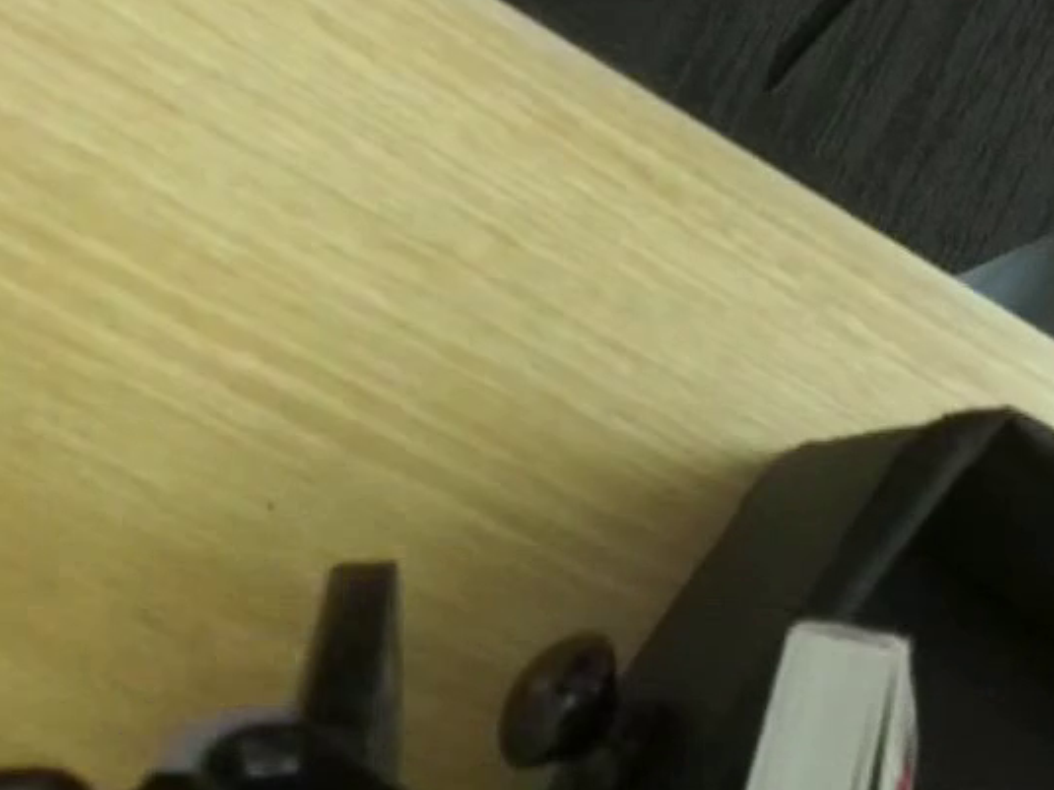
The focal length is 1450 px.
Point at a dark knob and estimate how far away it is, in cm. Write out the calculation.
Location: (562, 704)
Edges: (559, 641), (559, 761)
Span in the image = 761 - 641 = 120 px
Physical span ≈ 1.8 cm
Distance = focal length * physical span / span in the image = 1450 * 1.8 / 120 = 21.8 cm
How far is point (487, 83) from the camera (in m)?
0.264
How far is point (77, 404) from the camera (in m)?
0.239
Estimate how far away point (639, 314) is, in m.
0.266
